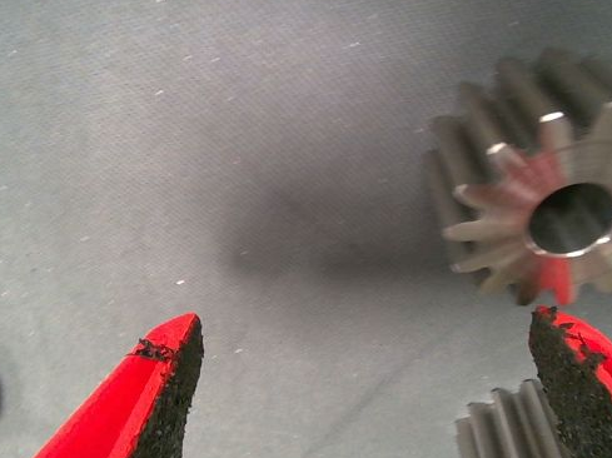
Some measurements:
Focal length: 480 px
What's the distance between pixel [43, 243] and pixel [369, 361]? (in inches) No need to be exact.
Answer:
Roughly 4 inches.
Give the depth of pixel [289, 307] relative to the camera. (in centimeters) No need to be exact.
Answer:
Roughly 13 centimeters.
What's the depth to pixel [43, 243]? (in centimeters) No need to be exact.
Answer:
Roughly 12 centimeters.
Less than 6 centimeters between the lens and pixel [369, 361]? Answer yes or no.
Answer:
No.
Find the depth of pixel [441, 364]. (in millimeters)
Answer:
Roughly 145 millimeters.
